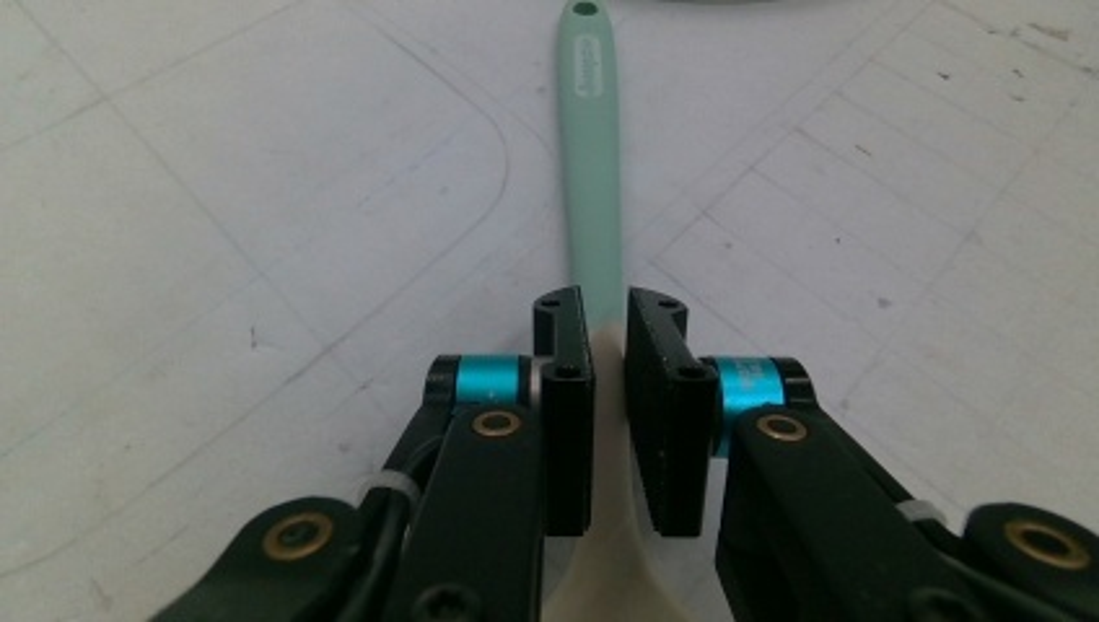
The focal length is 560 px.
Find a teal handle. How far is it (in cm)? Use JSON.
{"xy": [584, 60], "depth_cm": 15.0}
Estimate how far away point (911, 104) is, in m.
0.151
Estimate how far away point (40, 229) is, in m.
0.126
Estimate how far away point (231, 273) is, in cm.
12.2
